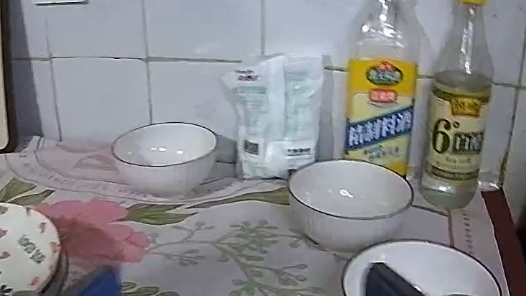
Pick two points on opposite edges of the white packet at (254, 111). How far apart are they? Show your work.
True size ≈ 13.2 cm
Opposite edges: (252, 62), (259, 177)
Size in the image = √((259 − 252)² + (177 − 62)²) = 115 px
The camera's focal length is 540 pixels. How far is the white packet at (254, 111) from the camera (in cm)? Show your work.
Distance = focal length × true size / size in the image = 540 × 13.2 / 115 = 62.0 cm
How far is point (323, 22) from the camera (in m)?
0.590
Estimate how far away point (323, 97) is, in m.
0.615
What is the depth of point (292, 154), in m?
0.610
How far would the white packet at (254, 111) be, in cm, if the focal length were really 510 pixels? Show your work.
Distance = focal length × true size / size in the image = 510 × 13.2 / 115 = 58.5 cm
